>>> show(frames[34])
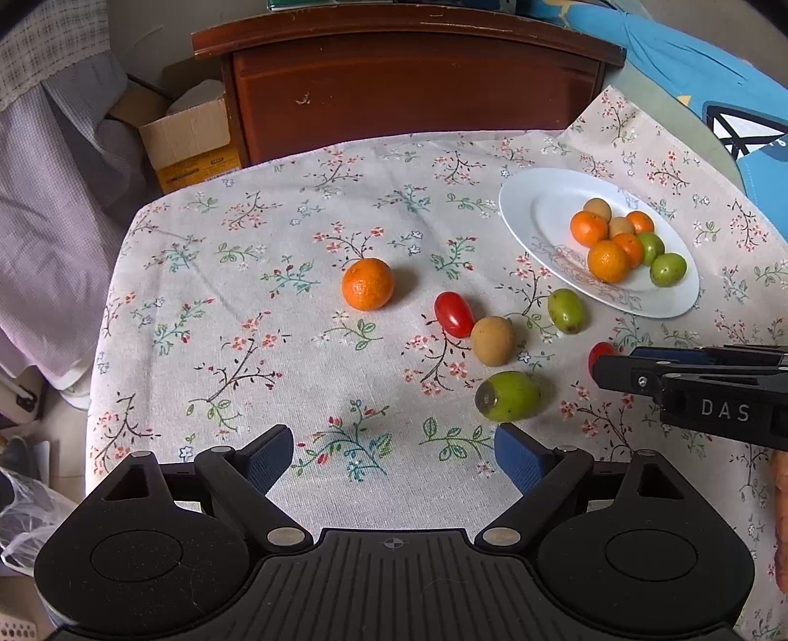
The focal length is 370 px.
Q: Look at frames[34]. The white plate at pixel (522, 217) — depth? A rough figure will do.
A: About 286 mm.
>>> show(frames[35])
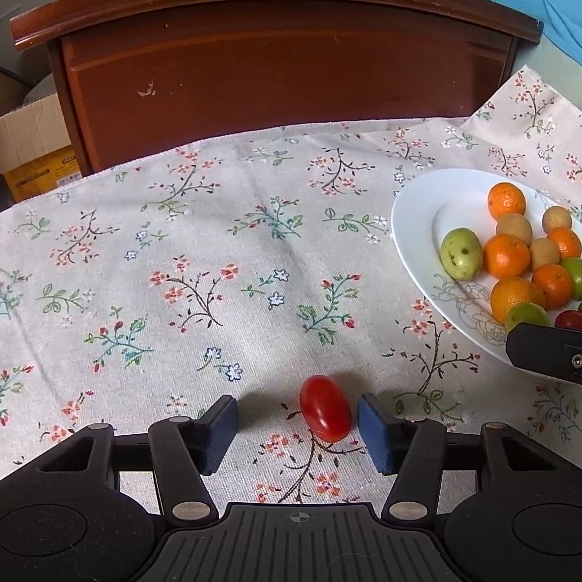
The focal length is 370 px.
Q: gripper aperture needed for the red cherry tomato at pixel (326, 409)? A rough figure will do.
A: About 21 mm.
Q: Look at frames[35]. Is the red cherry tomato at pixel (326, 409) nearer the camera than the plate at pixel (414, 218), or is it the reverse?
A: The red cherry tomato.
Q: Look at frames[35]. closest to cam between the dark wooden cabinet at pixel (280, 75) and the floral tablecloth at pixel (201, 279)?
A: The floral tablecloth.
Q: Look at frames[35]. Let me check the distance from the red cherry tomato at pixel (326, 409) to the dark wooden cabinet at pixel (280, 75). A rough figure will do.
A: About 269 mm.
